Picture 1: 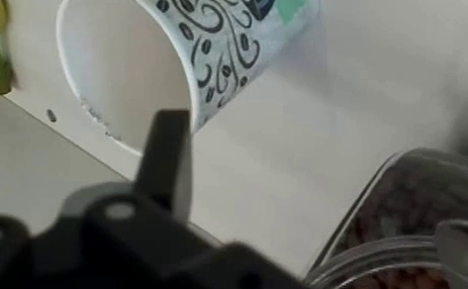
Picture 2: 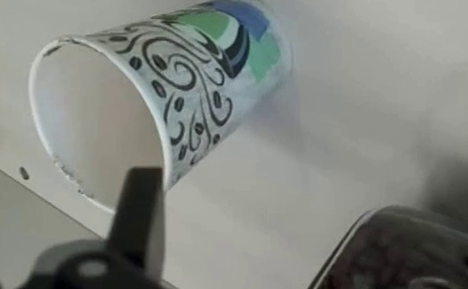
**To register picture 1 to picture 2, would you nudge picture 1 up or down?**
Down

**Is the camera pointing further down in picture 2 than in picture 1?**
No

